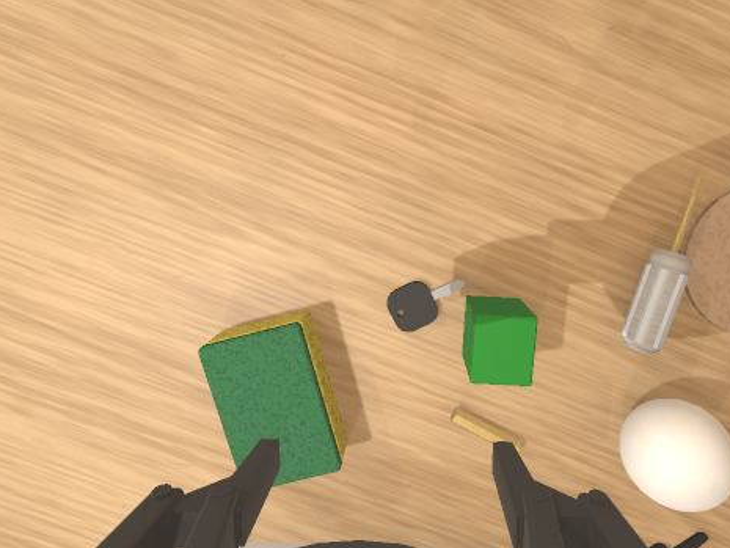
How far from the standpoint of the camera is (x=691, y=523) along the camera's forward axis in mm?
277

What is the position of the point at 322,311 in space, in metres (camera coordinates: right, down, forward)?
(-0.024, 0.022, 0.274)

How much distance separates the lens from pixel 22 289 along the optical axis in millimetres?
290

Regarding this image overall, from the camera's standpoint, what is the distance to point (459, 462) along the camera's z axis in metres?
0.28

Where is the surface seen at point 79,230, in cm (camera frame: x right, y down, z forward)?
(-16.4, -2.6, 27.9)

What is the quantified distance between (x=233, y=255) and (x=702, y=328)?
0.28m

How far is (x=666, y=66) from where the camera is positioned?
228 millimetres

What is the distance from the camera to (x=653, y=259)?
23.6 centimetres

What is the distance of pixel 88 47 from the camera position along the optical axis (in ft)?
0.85

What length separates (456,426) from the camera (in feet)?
0.92

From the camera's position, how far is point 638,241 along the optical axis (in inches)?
9.73

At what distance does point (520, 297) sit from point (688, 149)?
126 mm
